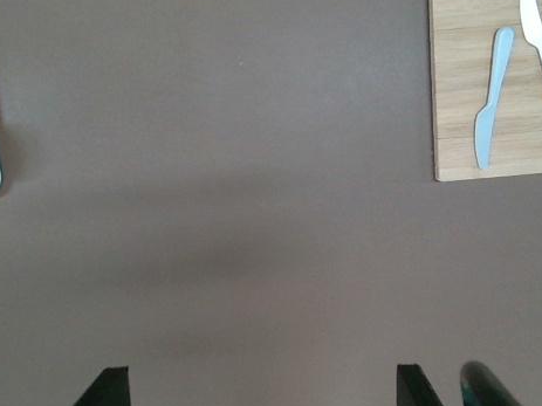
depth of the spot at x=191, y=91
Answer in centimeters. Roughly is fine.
about 58 cm
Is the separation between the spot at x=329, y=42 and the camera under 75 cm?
yep
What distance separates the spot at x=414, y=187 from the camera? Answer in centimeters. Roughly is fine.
about 59 cm
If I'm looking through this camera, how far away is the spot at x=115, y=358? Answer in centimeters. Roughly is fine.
about 65 cm
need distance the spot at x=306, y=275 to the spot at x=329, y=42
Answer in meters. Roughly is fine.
about 0.31 m
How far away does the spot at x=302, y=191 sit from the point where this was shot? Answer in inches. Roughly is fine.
about 24 in
